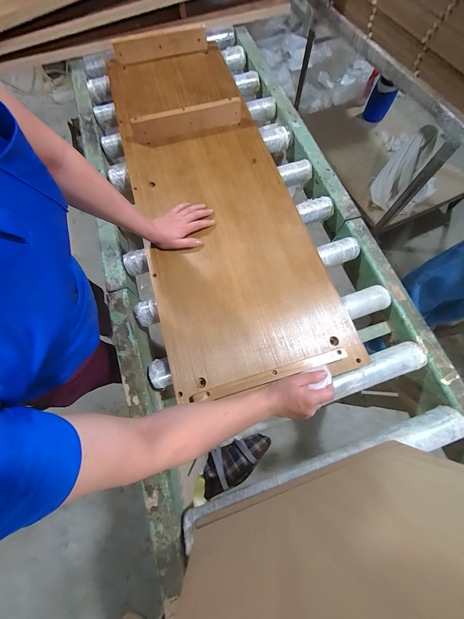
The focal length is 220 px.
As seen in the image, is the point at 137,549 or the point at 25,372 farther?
the point at 137,549

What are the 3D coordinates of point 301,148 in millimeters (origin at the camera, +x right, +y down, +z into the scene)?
(221, -512, 710)

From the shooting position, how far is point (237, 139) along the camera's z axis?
653mm

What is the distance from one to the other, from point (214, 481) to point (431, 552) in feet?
2.570

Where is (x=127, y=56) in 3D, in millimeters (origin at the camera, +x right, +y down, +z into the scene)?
(-340, -825, 729)

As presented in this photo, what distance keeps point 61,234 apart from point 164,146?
530 mm

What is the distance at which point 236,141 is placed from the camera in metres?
0.651

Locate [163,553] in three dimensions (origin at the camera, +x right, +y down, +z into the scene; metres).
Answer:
(-0.121, 0.431, 0.395)

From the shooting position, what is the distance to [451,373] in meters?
0.491

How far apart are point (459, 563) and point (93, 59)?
145.6 cm

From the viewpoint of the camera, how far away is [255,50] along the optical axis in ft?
2.706

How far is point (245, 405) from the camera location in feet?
1.224

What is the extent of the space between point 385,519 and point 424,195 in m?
1.633

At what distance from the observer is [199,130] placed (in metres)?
0.664

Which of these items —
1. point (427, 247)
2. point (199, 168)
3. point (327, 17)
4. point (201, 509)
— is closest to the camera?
point (201, 509)

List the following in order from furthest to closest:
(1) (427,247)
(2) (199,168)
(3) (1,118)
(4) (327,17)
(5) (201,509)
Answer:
1. (1) (427,247)
2. (4) (327,17)
3. (2) (199,168)
4. (5) (201,509)
5. (3) (1,118)

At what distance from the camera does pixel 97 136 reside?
0.707 meters

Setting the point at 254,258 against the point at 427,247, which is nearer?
the point at 254,258

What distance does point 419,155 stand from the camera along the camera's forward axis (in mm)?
1082

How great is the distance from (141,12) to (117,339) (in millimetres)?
1148

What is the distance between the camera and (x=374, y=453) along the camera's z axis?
41.4cm

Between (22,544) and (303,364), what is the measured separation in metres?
1.582

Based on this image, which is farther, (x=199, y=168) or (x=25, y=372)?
(x=199, y=168)
